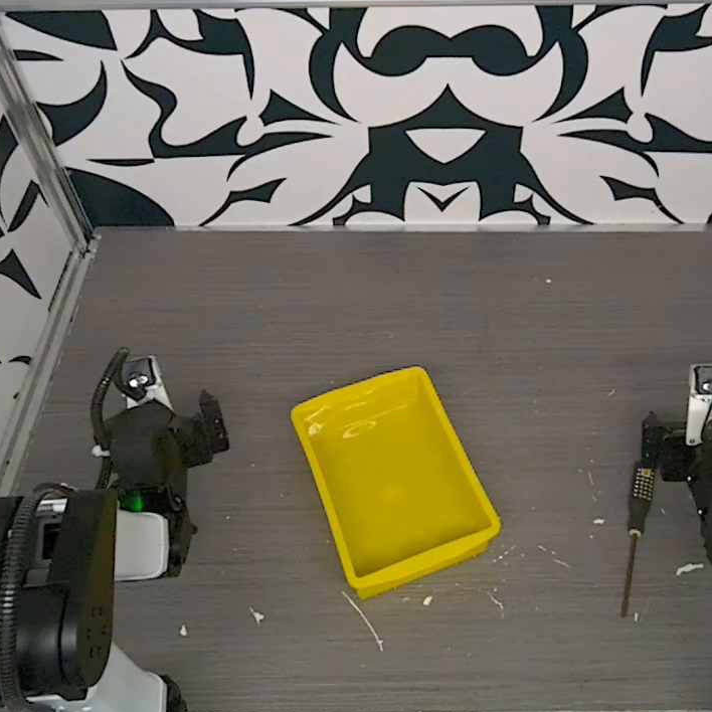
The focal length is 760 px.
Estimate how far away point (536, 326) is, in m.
1.136
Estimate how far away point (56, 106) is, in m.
1.107
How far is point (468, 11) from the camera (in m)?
1.000
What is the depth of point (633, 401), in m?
1.038
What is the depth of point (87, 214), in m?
1.264
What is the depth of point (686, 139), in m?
1.156
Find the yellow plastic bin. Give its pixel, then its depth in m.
(399, 495), 0.955 m
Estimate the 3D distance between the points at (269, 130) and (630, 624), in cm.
82.2
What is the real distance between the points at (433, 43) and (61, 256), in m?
0.710
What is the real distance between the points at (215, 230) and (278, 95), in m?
0.285
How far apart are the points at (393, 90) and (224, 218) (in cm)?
37.9
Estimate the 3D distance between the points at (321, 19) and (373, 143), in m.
0.212
